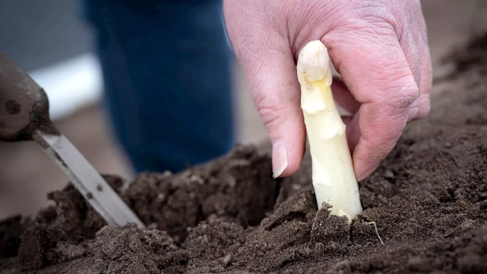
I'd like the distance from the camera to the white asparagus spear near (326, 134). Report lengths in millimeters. Roughly 337 mm
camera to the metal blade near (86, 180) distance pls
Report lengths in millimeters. Roughly 366 mm
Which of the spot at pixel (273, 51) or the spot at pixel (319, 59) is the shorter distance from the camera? The spot at pixel (319, 59)
